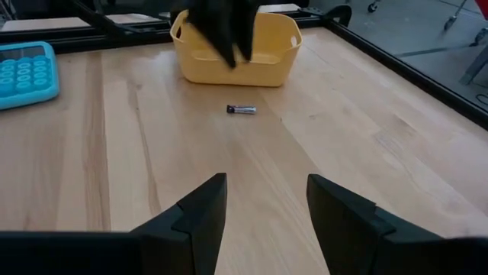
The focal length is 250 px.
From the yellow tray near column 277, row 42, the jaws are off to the left as seen in the photo.
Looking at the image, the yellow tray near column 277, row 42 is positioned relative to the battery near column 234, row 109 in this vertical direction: up.
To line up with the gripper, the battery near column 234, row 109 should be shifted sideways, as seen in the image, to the right.
